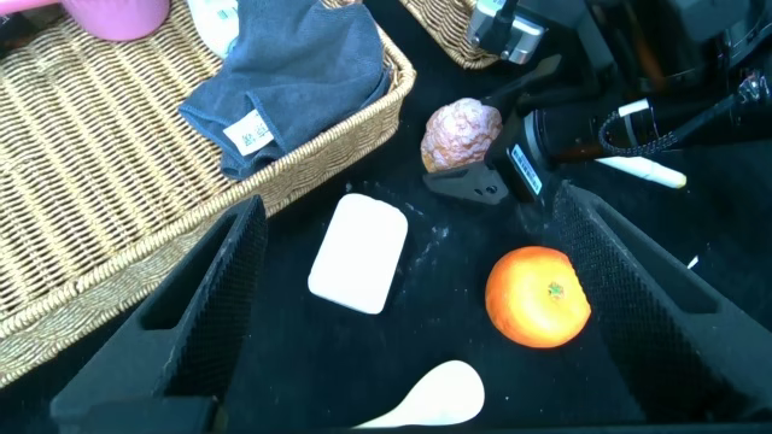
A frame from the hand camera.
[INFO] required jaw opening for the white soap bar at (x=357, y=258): 5.8 cm
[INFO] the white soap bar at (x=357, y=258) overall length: 8.4 cm
